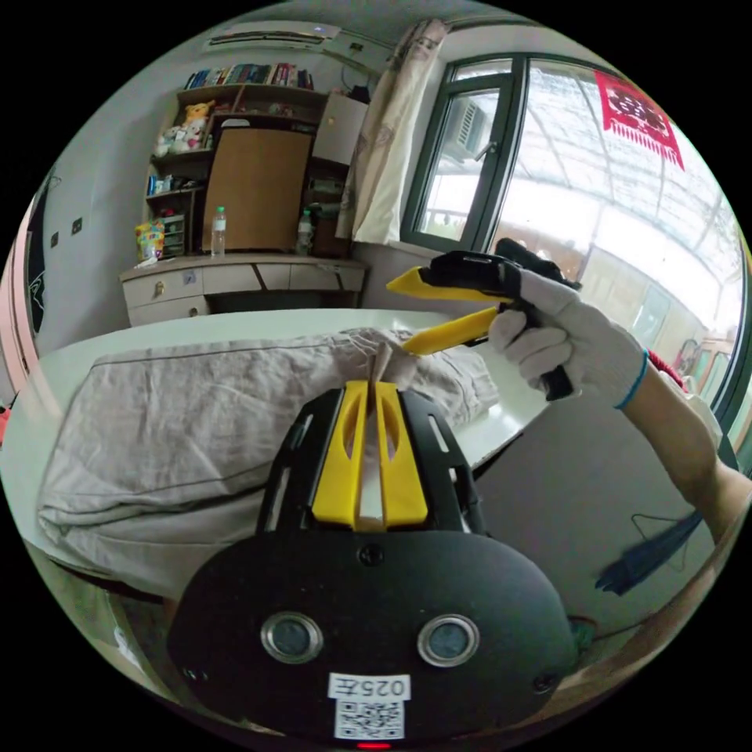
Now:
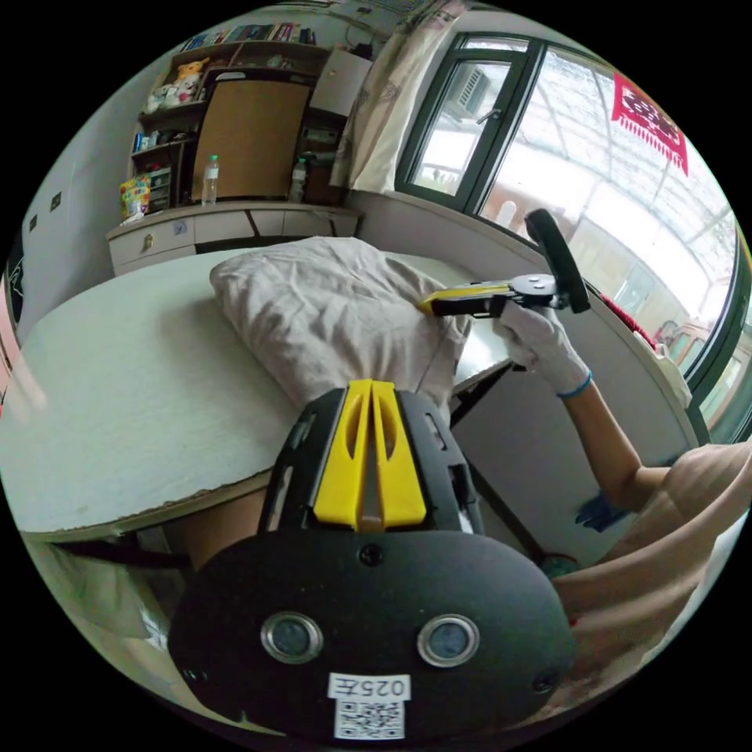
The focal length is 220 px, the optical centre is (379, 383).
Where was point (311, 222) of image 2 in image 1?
[317, 275]
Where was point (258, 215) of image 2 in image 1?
[265, 268]
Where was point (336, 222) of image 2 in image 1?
[342, 275]
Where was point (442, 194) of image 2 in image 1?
[448, 240]
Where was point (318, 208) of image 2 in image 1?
[323, 261]
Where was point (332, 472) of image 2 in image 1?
moved
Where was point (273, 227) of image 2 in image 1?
[280, 281]
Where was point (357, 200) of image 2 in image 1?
[362, 253]
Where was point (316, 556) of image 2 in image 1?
on the gripper
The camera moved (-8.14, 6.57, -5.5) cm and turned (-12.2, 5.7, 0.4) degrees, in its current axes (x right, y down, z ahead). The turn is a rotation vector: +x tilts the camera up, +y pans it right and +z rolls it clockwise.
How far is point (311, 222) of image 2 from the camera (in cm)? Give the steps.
Same point in image 1: (317, 275)
Lens distortion: too large to triangulate
Depth by eye ~ 99.5 cm
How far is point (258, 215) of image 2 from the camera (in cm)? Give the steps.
Same point in image 1: (265, 268)
Lens distortion: too large to triangulate
Depth by eye ~ 80.1 cm
